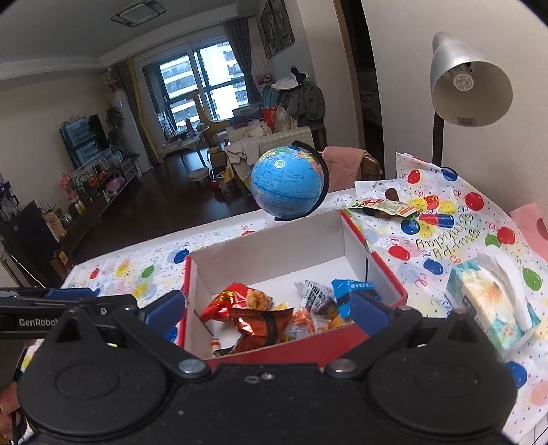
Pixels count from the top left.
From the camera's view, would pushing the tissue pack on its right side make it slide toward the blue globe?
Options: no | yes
yes
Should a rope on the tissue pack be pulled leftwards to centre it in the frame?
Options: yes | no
yes
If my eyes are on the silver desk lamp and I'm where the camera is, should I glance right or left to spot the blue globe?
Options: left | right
left
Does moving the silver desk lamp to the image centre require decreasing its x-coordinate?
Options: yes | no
yes
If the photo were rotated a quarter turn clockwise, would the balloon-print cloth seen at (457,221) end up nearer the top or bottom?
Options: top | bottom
bottom
